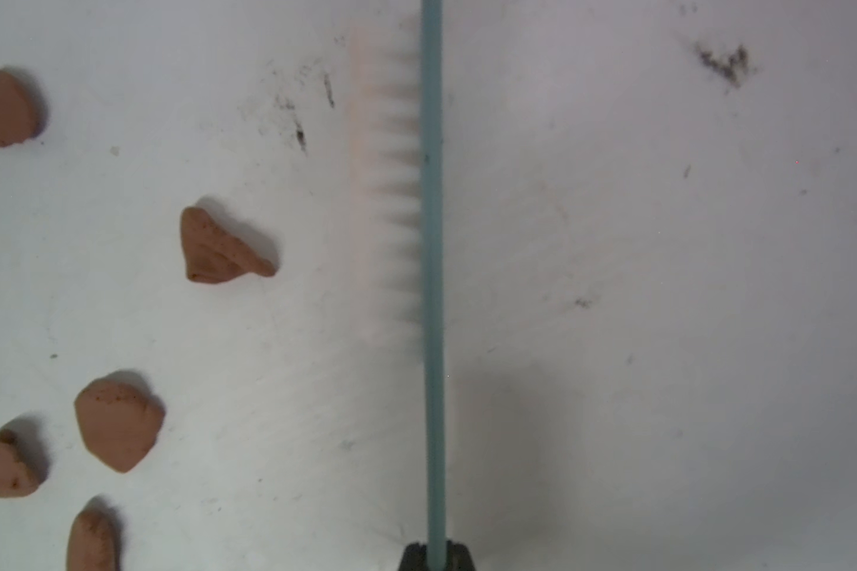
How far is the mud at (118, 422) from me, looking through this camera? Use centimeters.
11.8 centimeters
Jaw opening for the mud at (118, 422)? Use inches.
1.0 inches
